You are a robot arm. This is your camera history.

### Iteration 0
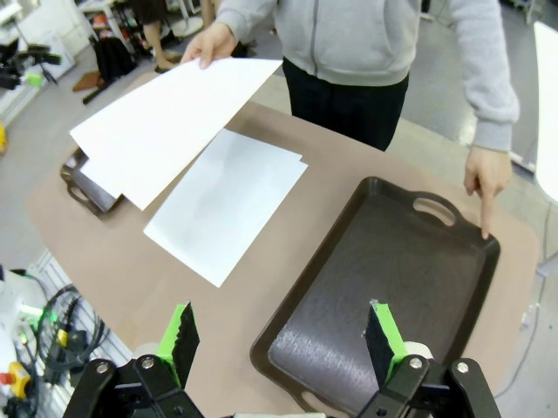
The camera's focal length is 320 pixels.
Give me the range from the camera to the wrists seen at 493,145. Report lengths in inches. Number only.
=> 15.7
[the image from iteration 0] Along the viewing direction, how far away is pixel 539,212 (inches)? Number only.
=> 54.5
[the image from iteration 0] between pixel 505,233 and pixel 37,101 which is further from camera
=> pixel 37,101

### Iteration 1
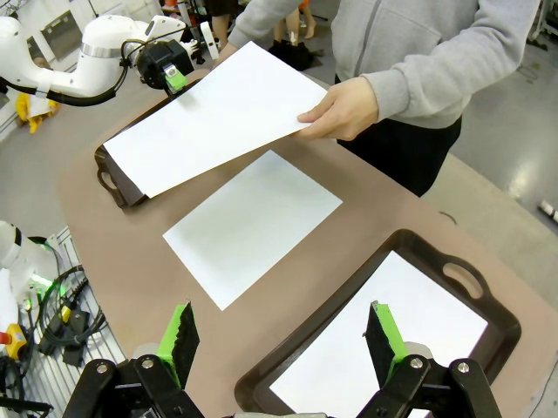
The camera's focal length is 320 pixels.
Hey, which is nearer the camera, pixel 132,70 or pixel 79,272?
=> pixel 79,272
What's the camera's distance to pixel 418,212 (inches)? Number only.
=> 21.5
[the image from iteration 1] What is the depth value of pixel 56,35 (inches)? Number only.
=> 107.1
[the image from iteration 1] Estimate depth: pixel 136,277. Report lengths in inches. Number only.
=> 22.2
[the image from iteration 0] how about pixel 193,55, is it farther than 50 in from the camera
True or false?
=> false
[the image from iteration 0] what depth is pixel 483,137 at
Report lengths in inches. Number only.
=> 16.1
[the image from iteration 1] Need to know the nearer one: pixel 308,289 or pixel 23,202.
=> pixel 308,289
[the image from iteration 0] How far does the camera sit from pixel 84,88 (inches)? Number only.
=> 104.6
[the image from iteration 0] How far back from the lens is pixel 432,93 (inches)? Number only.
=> 73.8
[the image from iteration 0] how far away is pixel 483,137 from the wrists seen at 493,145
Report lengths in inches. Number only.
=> 0.9
